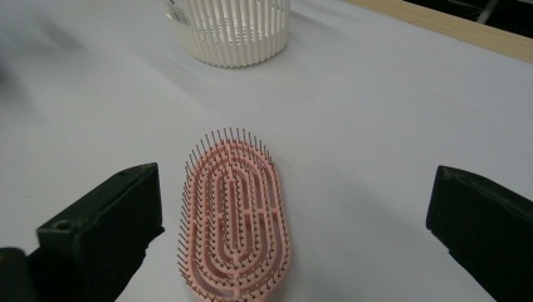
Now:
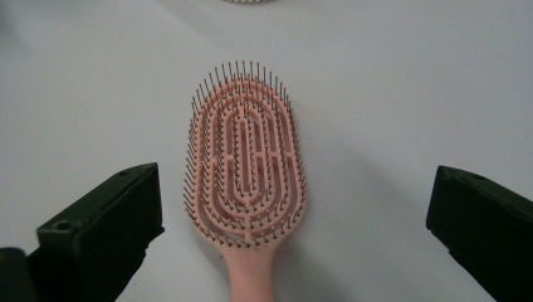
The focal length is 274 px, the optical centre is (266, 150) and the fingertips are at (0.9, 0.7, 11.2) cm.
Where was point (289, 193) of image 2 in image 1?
[275, 248]
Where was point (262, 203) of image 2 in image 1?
[249, 259]
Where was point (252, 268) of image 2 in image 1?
out of view
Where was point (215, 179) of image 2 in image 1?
[206, 239]
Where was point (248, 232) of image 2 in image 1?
[236, 288]
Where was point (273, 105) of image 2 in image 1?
[258, 164]
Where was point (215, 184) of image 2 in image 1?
[206, 243]
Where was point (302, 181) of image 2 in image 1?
[286, 236]
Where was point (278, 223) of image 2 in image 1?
[264, 278]
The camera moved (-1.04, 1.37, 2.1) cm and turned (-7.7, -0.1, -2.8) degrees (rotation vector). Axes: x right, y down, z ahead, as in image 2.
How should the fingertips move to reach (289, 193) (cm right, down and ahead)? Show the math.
Match in image 1: (275, 248)
Lens distortion: small
With the camera's turn undone = (275, 248) rotated by (7.7, 0.1, 2.8) degrees = (271, 208)
Disparity in x = 271 - 289 = -18 px
Pixels from centre = 271 - 266 = 5 px
Depth = (focal length * move right - pixels from centre * move ahead) / disparity = (274 * (-1.04) - 5 * 2.1) / (-18) = (-284.96 - 10.5) / (-18) = -295.46 / (-18) = 16.4 cm
Right of the camera = (x - centre x) * depth / focal length = (289 - 266) * 16.4 / 274 = 1.4 cm
Down from the camera = (y - centre y) * depth / focal length = (193 - 150) * 16.4 / 274 = 2.6 cm
Offset = (right, down, depth) - fingertips = (1.4, 2.6, 16.4) - (0.9, 0.7, 11.2) = (0.5, 1.9, 5.2) cm
Is that point where the fingertips would close? no
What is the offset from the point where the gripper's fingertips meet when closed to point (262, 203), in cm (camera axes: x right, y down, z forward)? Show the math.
Match in image 1: (249, 259)
Lens distortion: small
With the camera's turn undone = (249, 259) rotated by (7.7, 0.1, 2.8) degrees = (246, 217)
Disparity in x = 246 - 262 = -16 px
Pixels from centre = 246 - 266 = -20 px
Depth = (focal length * move right - pixels from centre * move ahead) / disparity = (274 * (-1.04) - (-20) * 2.1) / (-16) = (-284.96 - (-42)) / (-16) = -242.96 / (-16) = 15.2 cm
Right of the camera = (x - centre x) * depth / focal length = (262 - 266) * 15.2 / 274 = -0.2 cm
Down from the camera = (y - centre y) * depth / focal length = (203 - 150) * 15.2 / 274 = 2.9 cm
Offset = (right, down, depth) - fingertips = (-0.2, 2.9, 15.2) - (0.9, 0.7, 11.2) = (-1.1, 2.2, 4.0) cm
Is that point where the fingertips would close? no
